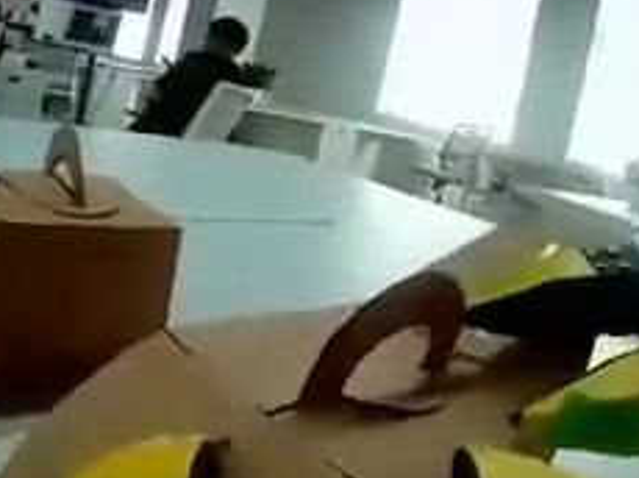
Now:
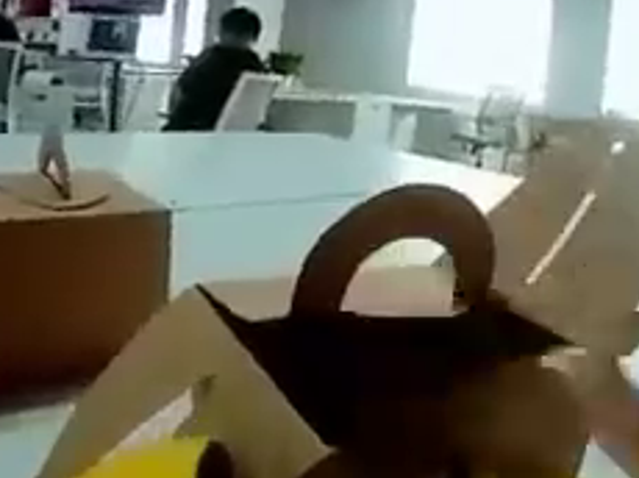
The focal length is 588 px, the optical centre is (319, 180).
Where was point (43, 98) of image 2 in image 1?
[16, 80]
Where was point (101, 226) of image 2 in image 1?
[114, 239]
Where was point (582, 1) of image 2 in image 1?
[560, 50]
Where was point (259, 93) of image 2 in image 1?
[234, 104]
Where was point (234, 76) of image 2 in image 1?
[211, 84]
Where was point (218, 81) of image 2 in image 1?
[195, 88]
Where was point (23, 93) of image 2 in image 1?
out of view
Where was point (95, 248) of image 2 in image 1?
[106, 261]
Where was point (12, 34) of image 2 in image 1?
out of view
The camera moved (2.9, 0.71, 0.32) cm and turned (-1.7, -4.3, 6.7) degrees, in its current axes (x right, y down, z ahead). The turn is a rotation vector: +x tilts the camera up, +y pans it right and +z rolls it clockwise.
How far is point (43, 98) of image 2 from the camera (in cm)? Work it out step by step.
Match in image 1: (16, 80)
Lens distortion: too large to triangulate
Estimated depth ≈ 294.8 cm
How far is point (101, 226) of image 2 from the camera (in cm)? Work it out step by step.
Match in image 1: (114, 239)
Lens distortion: too large to triangulate
Estimated depth ≈ 25.6 cm
